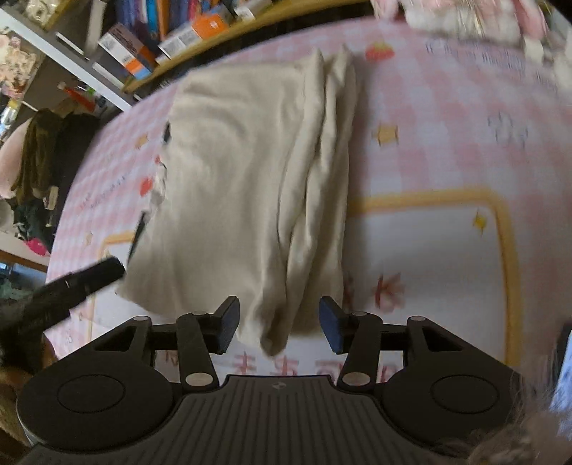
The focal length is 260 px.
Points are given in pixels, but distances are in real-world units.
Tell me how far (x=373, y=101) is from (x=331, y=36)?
0.162m

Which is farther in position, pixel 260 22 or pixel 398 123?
pixel 260 22

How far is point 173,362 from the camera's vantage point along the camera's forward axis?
0.760 ft

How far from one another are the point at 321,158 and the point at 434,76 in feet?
0.560

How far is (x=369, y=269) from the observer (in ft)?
0.621

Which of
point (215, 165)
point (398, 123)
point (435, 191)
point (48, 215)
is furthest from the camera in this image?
point (48, 215)

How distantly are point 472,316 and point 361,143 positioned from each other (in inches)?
6.79

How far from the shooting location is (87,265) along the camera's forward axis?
0.382 meters

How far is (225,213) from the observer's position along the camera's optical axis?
0.804 feet

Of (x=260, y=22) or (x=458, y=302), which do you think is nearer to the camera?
(x=458, y=302)

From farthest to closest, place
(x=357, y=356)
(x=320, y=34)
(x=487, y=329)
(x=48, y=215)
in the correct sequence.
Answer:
1. (x=48, y=215)
2. (x=320, y=34)
3. (x=487, y=329)
4. (x=357, y=356)

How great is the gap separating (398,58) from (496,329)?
0.965 feet

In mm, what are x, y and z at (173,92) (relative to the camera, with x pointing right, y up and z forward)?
(-200, 282, 434)

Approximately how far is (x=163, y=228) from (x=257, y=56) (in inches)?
11.79

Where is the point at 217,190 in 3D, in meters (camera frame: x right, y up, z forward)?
(-0.059, 0.047, 0.258)

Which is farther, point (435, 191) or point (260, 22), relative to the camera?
point (260, 22)

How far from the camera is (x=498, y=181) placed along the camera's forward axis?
158 mm

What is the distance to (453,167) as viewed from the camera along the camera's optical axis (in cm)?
18.0

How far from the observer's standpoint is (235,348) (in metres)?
0.212

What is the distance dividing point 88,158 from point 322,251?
0.694 metres

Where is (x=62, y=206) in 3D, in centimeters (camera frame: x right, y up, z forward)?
(-58.2, 8.8, 55.1)

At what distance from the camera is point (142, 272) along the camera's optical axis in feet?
0.903

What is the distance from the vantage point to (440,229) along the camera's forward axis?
17.3 cm
